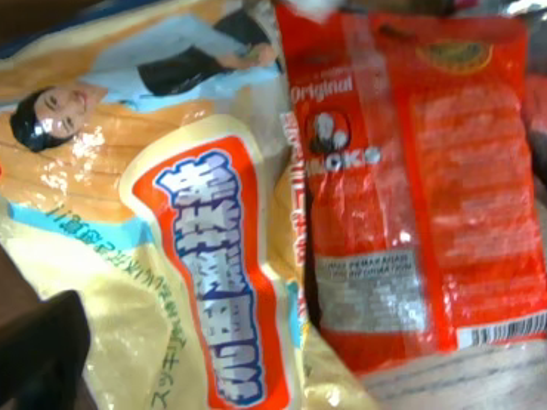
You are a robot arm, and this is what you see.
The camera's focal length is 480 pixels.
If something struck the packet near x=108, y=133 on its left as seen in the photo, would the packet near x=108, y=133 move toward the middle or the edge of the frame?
the middle
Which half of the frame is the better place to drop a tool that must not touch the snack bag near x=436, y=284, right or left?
left
